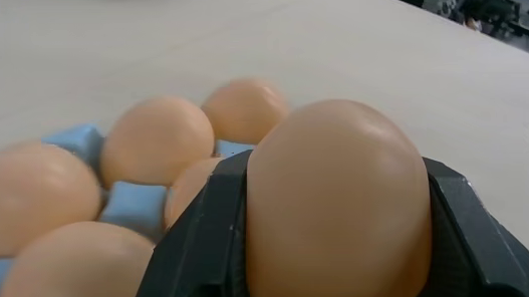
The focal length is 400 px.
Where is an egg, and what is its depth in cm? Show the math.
Pixel: (339, 227)
Edges: (247, 221), (430, 221)
Span in the image = 430 - 247 = 183 px
True span ≈ 3.4 cm
Distance from the camera = focal length * true span / span in the image = 400 * 3.4 / 183 = 7.4 cm
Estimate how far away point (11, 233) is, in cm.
11.4
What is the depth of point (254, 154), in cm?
8.5
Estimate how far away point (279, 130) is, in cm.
8.3
